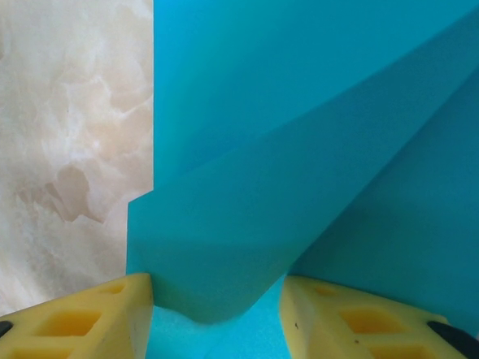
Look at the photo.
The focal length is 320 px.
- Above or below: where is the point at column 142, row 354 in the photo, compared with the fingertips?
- Below.
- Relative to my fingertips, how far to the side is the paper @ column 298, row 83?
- Right by 1.8 centimetres.
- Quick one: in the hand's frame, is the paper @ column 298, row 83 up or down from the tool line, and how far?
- Up by 5.8 centimetres.
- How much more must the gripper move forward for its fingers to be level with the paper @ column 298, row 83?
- 0.6 centimetres.
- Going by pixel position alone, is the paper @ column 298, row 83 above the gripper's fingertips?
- Yes.
